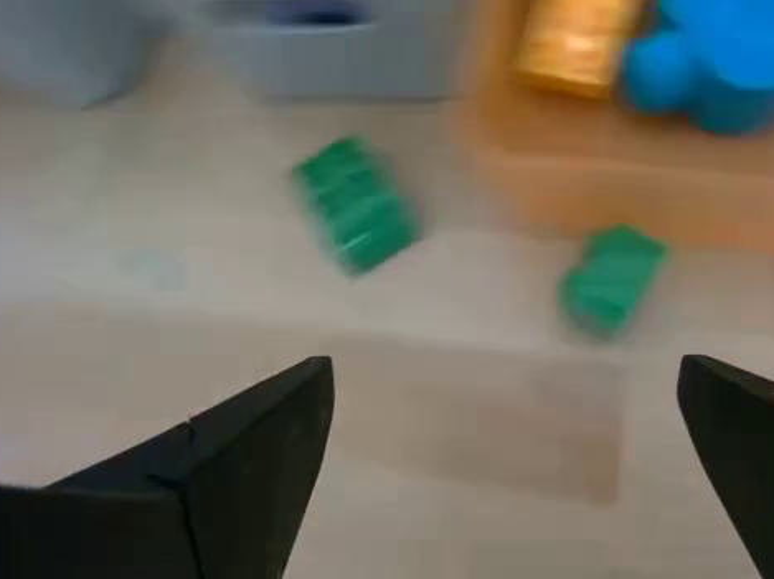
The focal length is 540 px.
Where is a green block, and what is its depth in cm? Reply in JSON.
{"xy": [357, 205], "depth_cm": 21.0}
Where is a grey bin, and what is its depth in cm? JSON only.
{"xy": [360, 42], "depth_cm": 19.5}
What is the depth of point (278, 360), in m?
0.220
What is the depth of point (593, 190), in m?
0.160
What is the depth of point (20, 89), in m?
0.284
